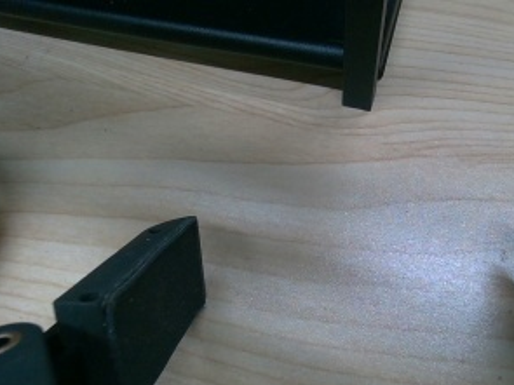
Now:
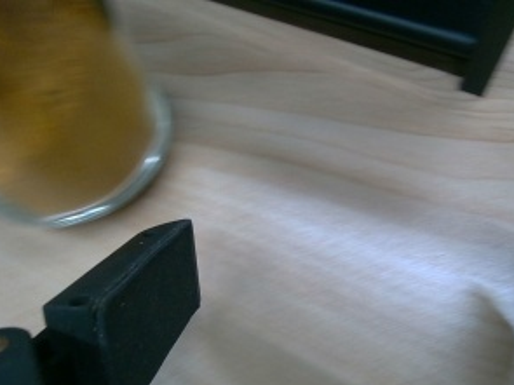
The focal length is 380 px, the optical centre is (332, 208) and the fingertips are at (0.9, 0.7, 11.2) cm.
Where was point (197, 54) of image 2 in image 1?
[42, 102]
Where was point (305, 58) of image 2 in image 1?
[170, 91]
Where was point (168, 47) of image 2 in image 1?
[6, 97]
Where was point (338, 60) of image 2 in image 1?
[209, 89]
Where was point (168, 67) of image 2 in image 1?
[5, 121]
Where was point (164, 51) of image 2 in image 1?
[1, 102]
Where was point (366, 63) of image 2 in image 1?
[241, 89]
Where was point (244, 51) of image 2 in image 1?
[99, 91]
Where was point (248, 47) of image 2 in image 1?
[103, 86]
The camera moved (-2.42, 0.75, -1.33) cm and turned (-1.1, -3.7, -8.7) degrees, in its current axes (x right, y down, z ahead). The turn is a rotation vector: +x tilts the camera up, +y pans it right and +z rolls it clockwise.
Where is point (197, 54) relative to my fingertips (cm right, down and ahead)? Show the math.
In image 1: (42, 102)
Lens distortion: small
With the camera's turn undone = (42, 102) rotated by (1.1, 3.7, 8.7) degrees = (96, 60)
Disparity in x = 96 - 197 = -101 px
Pixels from centre = 96 - 332 = -236 px
Depth = (focal length * move right - pixels from centre * move ahead) / disparity = (380 * (-2.42) - (-236) * (-1.33)) / (-101) = (-919.6 - 313.88) / (-101) = -1233.48 / (-101) = 12.2 cm
Right of the camera = (x - centre x) * depth / focal length = (197 - 332) * 12.2 / 380 = -4.3 cm
Down from the camera = (y - centre y) * depth / focal length = (54 - 208) * 12.2 / 380 = -4.9 cm
Offset = (right, down, depth) - fingertips = (-4.3, -4.9, 12.2) - (0.9, 0.7, 11.2) = (-5.2, -5.6, 1.0) cm
Would closing now pinch that exact spot? no
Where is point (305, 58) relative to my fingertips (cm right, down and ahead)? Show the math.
In image 1: (170, 91)
Lens distortion: small
With the camera's turn undone = (170, 91) rotated by (1.1, 3.7, 8.7) degrees = (217, 65)
Disparity in x = 217 - 305 = -88 px
Pixels from centre = 217 - 332 = -115 px
Depth = (focal length * move right - pixels from centre * move ahead) / disparity = (380 * (-2.42) - (-115) * (-1.33)) / (-88) = (-919.6 - 152.95) / (-88) = -1072.55 / (-88) = 12.2 cm
Right of the camera = (x - centre x) * depth / focal length = (305 - 332) * 12.2 / 380 = -0.9 cm
Down from the camera = (y - centre y) * depth / focal length = (58 - 208) * 12.2 / 380 = -4.8 cm
Offset = (right, down, depth) - fingertips = (-0.9, -4.8, 12.2) - (0.9, 0.7, 11.2) = (-1.8, -5.5, 1.0) cm
Would closing now pinch that exact spot? no
